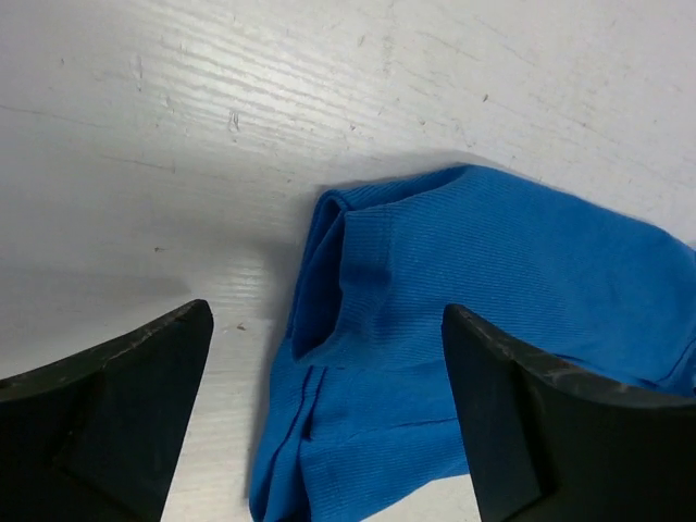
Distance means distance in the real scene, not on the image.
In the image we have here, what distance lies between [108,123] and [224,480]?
6.49 inches

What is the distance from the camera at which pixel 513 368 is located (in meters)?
0.089

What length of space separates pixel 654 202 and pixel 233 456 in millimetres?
300

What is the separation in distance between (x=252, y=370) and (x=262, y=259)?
0.171ft

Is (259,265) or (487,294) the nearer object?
(259,265)

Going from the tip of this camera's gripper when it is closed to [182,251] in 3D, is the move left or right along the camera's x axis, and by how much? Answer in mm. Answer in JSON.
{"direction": "left", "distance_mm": 52}

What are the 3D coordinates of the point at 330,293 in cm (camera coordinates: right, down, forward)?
(-0.4, 1.1, 16.9)

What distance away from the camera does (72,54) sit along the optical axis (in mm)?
120

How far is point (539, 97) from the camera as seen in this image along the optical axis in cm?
20.3

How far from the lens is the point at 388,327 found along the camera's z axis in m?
0.167

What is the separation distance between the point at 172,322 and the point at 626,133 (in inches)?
10.22

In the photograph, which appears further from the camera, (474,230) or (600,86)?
(600,86)

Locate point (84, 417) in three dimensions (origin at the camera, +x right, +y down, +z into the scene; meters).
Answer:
(-0.048, 0.028, 0.079)

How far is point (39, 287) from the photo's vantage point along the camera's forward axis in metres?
0.138

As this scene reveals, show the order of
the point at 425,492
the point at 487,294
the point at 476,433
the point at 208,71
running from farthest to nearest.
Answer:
1. the point at 425,492
2. the point at 487,294
3. the point at 208,71
4. the point at 476,433

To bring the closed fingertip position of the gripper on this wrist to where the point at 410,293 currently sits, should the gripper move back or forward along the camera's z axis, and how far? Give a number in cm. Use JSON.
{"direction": "forward", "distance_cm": 1.9}

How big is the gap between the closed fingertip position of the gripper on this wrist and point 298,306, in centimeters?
2.4

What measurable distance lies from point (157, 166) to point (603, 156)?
0.233 meters

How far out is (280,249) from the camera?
17.2cm

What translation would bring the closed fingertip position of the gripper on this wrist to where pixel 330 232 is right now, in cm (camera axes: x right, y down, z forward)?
(0.2, -2.9, 1.2)

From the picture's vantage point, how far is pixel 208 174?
0.489 feet

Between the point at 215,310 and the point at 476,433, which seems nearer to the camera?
the point at 476,433

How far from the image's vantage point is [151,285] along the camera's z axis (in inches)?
6.08

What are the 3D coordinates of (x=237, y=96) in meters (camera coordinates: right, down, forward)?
(-0.035, -0.057, 0.144)

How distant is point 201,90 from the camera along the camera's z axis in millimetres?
138

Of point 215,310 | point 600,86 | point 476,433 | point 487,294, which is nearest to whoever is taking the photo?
point 476,433

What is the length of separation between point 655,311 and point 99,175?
341 millimetres
